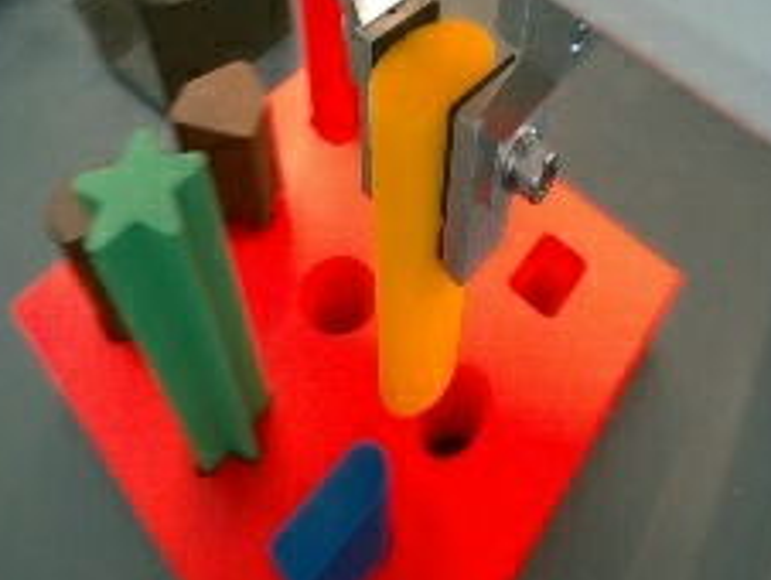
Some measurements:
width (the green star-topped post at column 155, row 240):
0.036 metres
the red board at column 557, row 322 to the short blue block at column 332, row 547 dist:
0.142 metres
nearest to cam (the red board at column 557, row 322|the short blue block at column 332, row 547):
the short blue block
